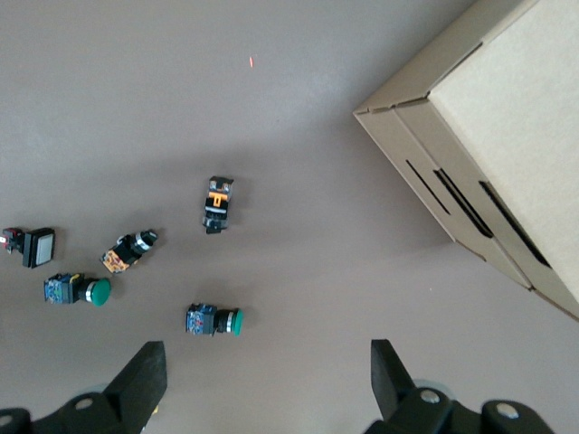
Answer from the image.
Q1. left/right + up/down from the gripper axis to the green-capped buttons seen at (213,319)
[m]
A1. left 0.098 meters, then down 0.125 meters

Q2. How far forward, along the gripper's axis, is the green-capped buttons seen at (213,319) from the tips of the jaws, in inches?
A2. 12.9 inches

